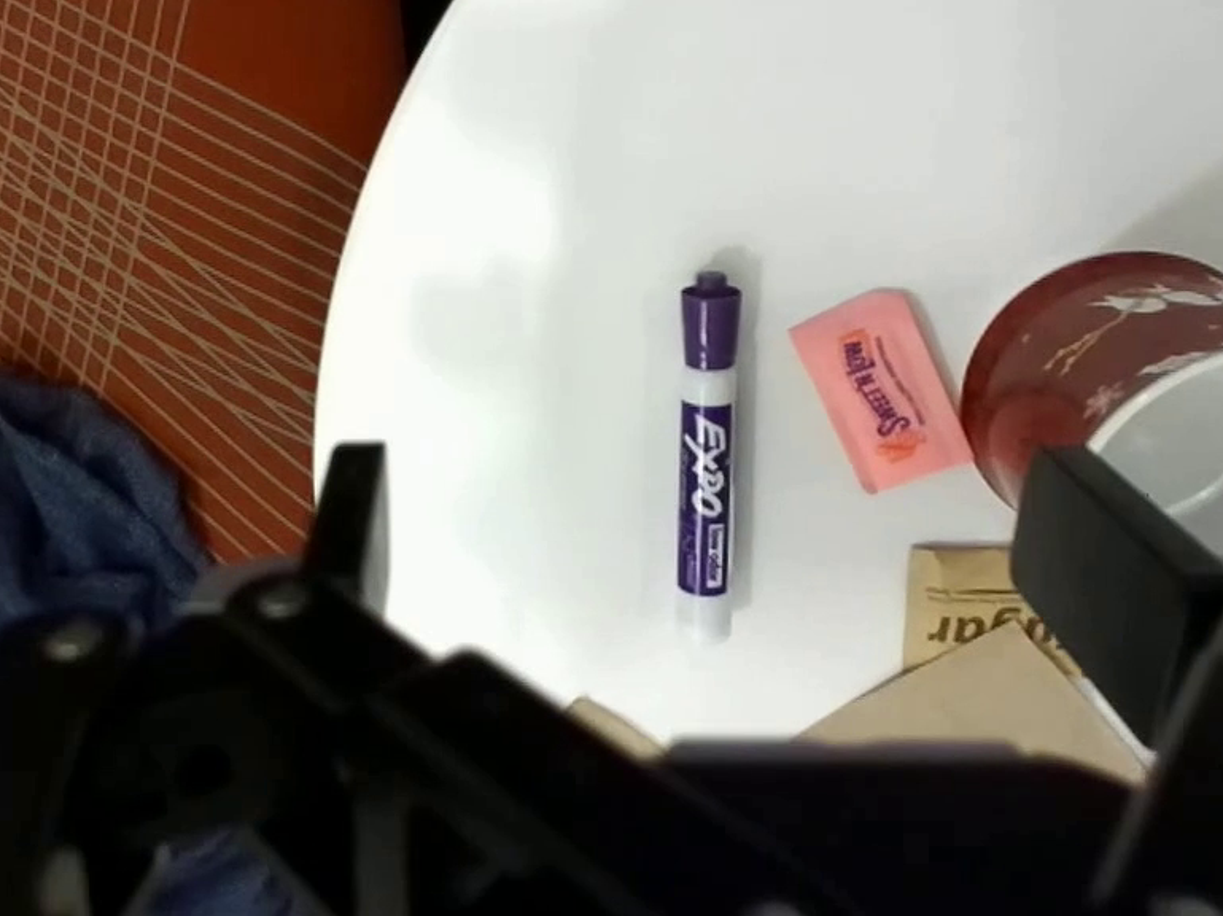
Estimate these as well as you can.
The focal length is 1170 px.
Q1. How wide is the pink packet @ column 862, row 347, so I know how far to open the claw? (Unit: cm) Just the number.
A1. 3.5

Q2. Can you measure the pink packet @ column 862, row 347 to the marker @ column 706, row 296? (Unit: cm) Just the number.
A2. 5.3

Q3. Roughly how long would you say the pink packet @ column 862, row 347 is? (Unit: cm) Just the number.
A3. 6.1

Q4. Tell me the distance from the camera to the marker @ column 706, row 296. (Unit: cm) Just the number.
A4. 34.6

